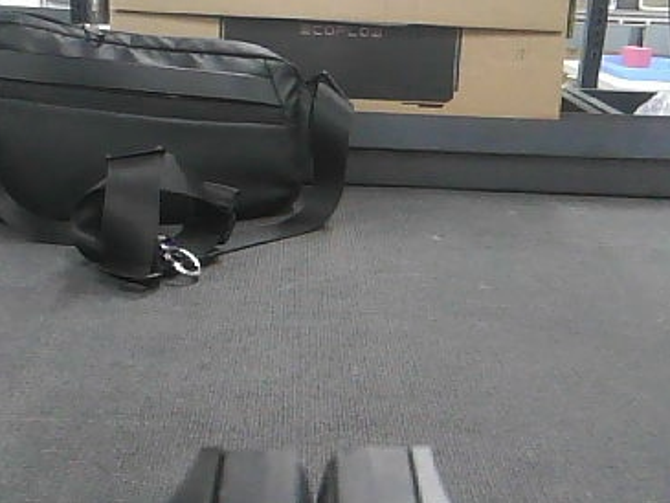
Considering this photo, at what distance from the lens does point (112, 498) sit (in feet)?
1.30

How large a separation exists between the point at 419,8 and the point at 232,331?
462mm

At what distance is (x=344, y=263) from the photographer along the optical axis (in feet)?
2.32

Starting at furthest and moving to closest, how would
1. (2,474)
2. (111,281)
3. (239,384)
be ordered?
(111,281) → (239,384) → (2,474)

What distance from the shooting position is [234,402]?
0.48 meters

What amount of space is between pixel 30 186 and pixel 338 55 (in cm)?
33.3

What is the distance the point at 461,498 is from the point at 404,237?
38.5 centimetres

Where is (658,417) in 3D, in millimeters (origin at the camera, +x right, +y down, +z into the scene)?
(172, 89, 496)

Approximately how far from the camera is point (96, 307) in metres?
0.60

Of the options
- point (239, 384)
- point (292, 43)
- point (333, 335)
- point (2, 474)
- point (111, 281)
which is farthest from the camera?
point (292, 43)

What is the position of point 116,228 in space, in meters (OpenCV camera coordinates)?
(-0.152, -0.016, 0.625)

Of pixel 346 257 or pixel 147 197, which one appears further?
pixel 346 257

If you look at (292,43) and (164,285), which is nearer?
(164,285)

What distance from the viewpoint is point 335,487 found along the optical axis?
0.10m

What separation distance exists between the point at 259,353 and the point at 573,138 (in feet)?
1.63

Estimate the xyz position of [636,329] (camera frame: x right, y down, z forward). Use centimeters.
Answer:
(19.7, 5.1, 60.8)

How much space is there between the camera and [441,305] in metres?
0.63

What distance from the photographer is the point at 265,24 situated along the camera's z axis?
2.941ft

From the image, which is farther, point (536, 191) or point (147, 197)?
point (536, 191)

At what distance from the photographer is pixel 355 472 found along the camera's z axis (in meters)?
0.10

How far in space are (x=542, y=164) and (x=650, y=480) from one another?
0.54m

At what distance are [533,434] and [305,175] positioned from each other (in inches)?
15.48

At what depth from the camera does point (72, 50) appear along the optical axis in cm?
75.0
